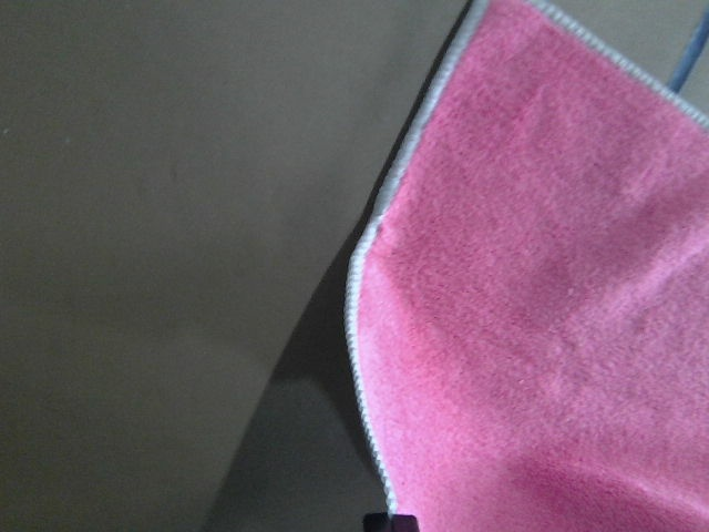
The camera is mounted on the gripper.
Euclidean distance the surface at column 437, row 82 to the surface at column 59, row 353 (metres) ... 0.188
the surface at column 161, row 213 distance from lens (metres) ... 0.202
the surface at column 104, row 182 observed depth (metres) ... 0.197
